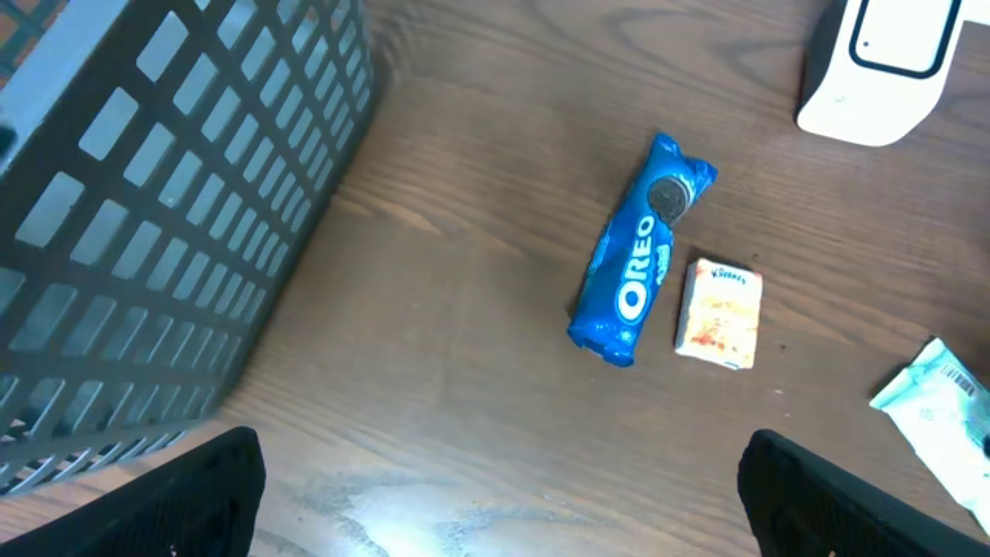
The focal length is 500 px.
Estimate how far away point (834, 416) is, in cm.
38.4
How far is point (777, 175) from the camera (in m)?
0.439
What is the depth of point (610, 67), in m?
0.469
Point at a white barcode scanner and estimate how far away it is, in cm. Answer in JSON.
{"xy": [882, 48], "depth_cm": 39.2}
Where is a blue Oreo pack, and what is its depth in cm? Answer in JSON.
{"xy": [630, 262], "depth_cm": 38.6}
